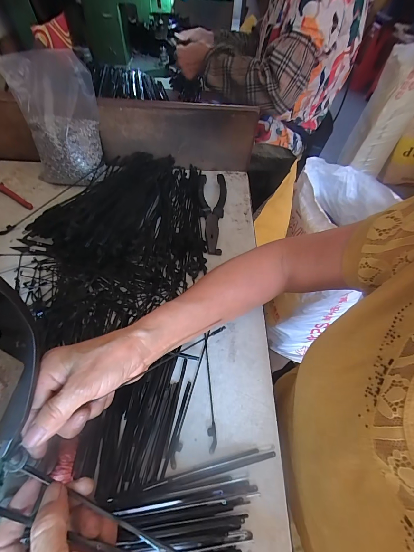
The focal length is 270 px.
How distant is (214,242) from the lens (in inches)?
17.15

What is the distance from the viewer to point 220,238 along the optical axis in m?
0.441

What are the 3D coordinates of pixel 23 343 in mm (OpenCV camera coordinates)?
(-141, 52, 207)

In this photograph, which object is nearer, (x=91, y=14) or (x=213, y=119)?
(x=213, y=119)

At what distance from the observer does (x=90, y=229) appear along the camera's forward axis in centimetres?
39.2

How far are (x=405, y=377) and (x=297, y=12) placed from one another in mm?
754

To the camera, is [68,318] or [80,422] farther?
[68,318]

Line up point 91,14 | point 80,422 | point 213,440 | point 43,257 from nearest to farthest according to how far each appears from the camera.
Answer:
point 80,422
point 213,440
point 43,257
point 91,14

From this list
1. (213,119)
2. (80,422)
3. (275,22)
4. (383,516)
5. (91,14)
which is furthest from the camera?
(91,14)

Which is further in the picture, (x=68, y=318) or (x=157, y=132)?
(x=157, y=132)

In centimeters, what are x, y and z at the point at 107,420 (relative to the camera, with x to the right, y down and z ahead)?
(-10.4, 15.2, 28.3)

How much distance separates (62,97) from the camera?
1.521ft

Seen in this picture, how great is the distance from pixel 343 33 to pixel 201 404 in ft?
2.685

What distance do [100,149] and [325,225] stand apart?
552 mm

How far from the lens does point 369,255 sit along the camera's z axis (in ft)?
0.777

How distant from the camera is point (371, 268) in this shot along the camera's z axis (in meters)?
0.237

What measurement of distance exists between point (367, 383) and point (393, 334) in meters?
0.042

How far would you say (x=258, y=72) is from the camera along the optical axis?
2.093 feet

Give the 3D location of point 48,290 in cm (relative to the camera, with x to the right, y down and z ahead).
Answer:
(-21.5, 2.0, 36.6)

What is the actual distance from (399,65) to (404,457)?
174.7cm

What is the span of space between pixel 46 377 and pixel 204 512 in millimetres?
182

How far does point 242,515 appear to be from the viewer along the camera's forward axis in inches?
9.43

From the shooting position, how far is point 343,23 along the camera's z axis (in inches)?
23.26
